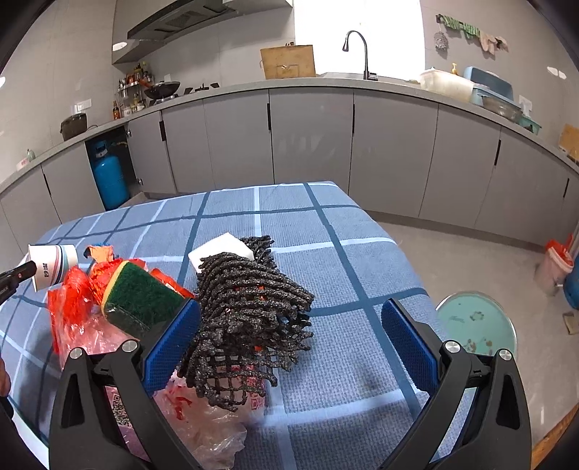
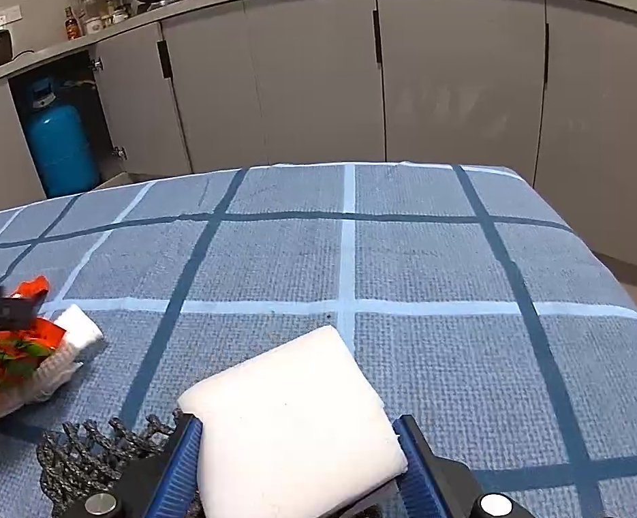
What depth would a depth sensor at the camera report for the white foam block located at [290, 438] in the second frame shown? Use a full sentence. From the look of it, the white foam block located at [290, 438] in the second frame shown is 104 mm from the camera.
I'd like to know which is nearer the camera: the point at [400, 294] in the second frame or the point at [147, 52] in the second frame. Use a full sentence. When the point at [400, 294] in the second frame and the point at [147, 52] in the second frame are compared by distance to the camera, the closer is the point at [400, 294] in the second frame.
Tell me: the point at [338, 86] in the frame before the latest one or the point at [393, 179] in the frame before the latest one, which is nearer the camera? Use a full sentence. Depth-wise, of the point at [338, 86] in the frame before the latest one and the point at [393, 179] in the frame before the latest one, the nearer is the point at [338, 86] in the frame before the latest one.
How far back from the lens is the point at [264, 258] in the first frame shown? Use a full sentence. The point at [264, 258] in the first frame shown lies at roughly 244 mm from the camera.
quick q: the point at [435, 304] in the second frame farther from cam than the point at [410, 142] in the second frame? No.
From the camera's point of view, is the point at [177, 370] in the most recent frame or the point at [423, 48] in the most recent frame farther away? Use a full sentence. Measured from the camera, the farther of the point at [423, 48] in the most recent frame and the point at [177, 370] in the most recent frame is the point at [423, 48] in the most recent frame.
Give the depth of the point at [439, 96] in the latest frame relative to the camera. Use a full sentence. The distance between the lens and the point at [439, 96] in the latest frame is 1014 mm.
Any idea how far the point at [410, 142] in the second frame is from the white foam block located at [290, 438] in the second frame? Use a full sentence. A string stretched from the point at [410, 142] in the second frame to the white foam block located at [290, 438] in the second frame would measure 1123 mm.
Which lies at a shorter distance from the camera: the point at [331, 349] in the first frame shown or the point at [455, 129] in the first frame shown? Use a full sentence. Of the point at [331, 349] in the first frame shown and the point at [455, 129] in the first frame shown, the camera is closer to the point at [331, 349] in the first frame shown.
